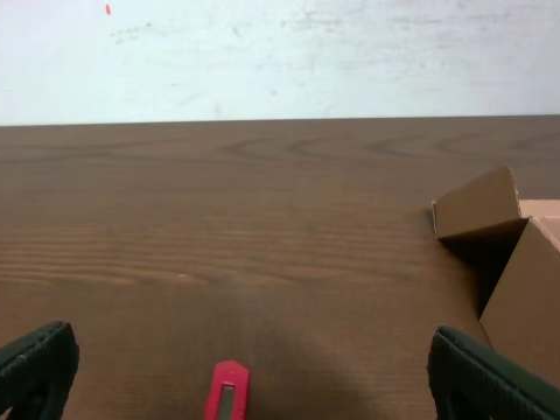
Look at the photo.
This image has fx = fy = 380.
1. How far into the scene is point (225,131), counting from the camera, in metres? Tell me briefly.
The distance from the camera to point (225,131) is 0.565 m.
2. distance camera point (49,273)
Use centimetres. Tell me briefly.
The estimated depth of point (49,273) from the camera is 32.9 cm.
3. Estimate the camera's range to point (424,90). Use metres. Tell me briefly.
From the lens, point (424,90) is about 0.578 m away.
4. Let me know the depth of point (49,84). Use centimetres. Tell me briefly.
Point (49,84) has a depth from the camera of 55.2 cm.
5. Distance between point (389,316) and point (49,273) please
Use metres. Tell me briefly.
As the crow flies, point (389,316) to point (49,273) is 0.297 m.
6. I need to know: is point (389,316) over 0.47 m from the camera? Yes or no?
No.
